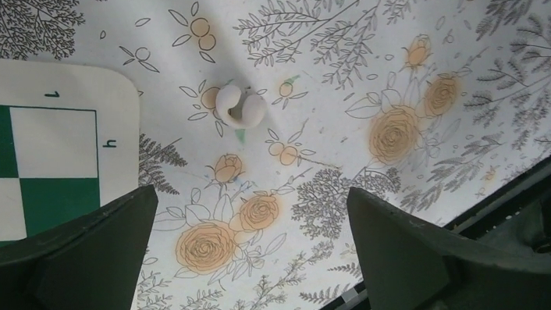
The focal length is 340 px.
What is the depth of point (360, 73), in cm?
20.5
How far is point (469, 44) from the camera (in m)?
0.22
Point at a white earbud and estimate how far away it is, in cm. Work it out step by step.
Position in the image: (229, 94)
Opposite edges: (216, 99), (262, 118)
Span in the image = √((262 − 216)² + (118 − 99)²) = 50 px
True span ≈ 2.7 cm
Depth = focal length × true span ÷ span in the image = 340 × 2.7 ÷ 50 = 18.4 cm
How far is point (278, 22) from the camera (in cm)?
17.9
